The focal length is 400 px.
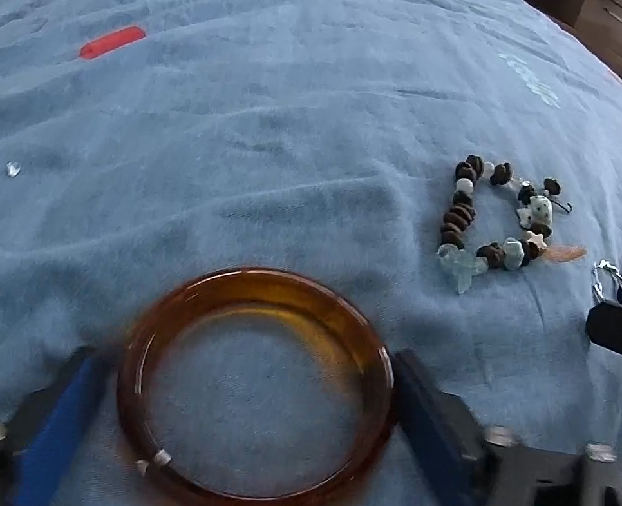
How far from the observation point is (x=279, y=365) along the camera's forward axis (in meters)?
0.108

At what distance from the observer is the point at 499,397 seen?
113 mm

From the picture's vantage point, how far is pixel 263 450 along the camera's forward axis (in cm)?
9.3

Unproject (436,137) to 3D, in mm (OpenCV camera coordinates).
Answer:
(65, -57, 188)

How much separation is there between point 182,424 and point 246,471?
0.82 inches

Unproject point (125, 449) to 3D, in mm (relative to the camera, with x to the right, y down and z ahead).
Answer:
(-45, 51, 84)

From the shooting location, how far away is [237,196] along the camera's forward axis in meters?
0.139

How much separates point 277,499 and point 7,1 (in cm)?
46.6

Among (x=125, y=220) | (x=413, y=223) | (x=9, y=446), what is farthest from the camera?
(x=413, y=223)

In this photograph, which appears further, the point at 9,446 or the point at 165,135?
the point at 165,135

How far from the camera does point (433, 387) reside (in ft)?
0.306

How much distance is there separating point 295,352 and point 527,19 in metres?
0.698

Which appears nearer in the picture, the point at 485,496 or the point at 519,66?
the point at 485,496

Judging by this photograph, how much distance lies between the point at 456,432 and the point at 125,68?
0.713 feet

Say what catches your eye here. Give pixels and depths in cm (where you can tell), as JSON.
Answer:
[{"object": "blue bedspread", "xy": [236, 96], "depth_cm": 17.7}, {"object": "amber bangle", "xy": [255, 402]}]

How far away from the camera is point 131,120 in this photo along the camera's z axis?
15.5 cm

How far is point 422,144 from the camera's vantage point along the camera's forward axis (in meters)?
0.181

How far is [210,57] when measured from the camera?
0.199m
